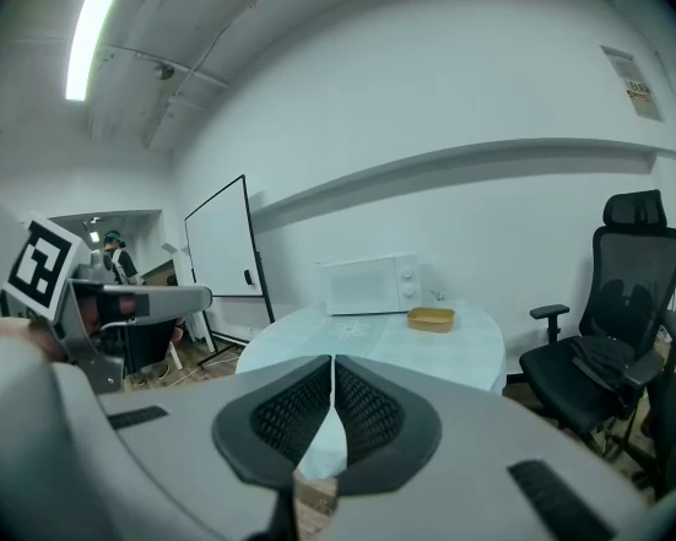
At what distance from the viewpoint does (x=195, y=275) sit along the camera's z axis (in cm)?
179.2

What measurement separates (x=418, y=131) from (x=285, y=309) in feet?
5.345

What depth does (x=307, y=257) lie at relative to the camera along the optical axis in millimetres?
1406

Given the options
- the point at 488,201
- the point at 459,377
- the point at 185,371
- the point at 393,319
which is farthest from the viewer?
the point at 185,371

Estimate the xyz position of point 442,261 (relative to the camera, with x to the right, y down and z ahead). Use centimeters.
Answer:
(59.7, -4.9, 97.8)

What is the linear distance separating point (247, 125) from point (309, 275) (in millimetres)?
1424

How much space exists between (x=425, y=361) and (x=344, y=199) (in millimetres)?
1055

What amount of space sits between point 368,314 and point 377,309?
5.3 cm

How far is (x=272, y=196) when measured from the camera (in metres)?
1.258

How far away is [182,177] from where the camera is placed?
200.5 centimetres

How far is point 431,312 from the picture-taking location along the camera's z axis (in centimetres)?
66.4

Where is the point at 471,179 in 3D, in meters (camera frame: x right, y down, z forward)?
(0.728, -0.495, 0.820)

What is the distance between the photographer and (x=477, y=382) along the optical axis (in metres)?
0.318

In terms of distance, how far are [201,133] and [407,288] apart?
9.111ft

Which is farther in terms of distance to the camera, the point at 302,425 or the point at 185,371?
the point at 185,371

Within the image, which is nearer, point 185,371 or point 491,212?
point 491,212

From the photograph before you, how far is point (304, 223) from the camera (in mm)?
1366

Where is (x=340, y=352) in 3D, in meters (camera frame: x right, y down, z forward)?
(0.008, 0.267, 0.571)

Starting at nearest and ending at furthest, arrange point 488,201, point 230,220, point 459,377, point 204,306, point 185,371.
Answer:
point 204,306, point 459,377, point 488,201, point 230,220, point 185,371

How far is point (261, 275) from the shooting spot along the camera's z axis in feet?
4.099

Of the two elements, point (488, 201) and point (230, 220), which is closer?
point (488, 201)

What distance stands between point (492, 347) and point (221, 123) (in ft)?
8.590

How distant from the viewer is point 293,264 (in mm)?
1484
